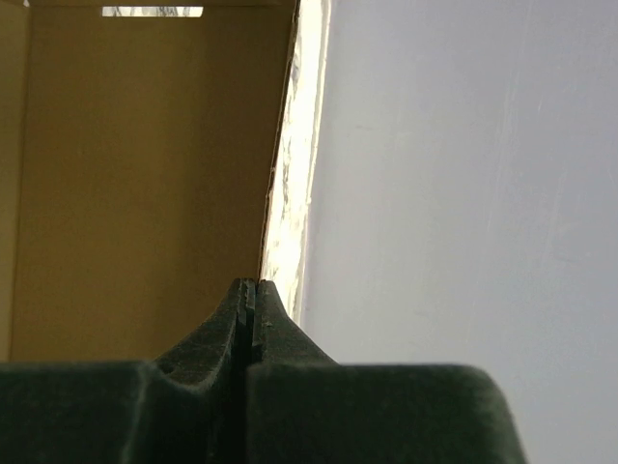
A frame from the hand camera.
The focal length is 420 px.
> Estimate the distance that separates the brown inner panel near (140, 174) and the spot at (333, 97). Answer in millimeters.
Around 463 millimeters.
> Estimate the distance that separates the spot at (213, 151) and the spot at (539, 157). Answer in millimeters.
Around 464 millimeters.
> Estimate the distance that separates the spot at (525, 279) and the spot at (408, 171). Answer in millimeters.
Around 196 millimeters.
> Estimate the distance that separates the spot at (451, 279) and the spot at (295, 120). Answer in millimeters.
Around 291 millimeters.
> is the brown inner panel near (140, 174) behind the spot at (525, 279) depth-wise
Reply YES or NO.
NO
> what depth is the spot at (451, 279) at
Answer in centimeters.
Roughly 57.3 centimeters.
